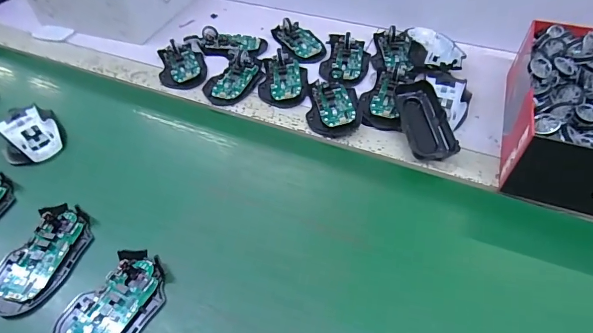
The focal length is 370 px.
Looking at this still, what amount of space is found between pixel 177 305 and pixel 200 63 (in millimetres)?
395

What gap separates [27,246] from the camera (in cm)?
38.3

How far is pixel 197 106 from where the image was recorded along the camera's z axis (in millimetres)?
537

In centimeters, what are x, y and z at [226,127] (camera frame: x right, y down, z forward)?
(-9.7, -5.4, 50.9)

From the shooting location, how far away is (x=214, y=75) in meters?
0.580

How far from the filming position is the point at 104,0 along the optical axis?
0.602 metres

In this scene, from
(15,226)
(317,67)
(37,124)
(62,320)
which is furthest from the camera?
(317,67)

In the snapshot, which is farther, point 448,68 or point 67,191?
point 448,68

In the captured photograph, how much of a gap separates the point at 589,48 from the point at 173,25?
645mm

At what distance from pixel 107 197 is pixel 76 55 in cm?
34.8

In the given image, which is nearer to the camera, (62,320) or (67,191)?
(62,320)

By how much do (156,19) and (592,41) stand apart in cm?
66.9

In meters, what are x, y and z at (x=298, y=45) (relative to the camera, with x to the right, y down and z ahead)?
(0.003, -0.202, 0.614)

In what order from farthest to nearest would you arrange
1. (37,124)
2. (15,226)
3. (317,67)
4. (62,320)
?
1. (317,67)
2. (37,124)
3. (15,226)
4. (62,320)

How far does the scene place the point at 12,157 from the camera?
474 millimetres

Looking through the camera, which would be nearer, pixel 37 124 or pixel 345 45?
pixel 37 124

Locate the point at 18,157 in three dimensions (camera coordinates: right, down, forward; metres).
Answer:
(-0.359, -0.011, 0.472)

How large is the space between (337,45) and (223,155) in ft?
0.903

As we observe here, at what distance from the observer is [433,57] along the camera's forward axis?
528 millimetres

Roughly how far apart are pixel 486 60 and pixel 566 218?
10.69 inches

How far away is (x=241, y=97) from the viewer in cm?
54.4

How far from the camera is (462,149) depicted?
0.459m

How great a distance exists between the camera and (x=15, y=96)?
57.5 cm
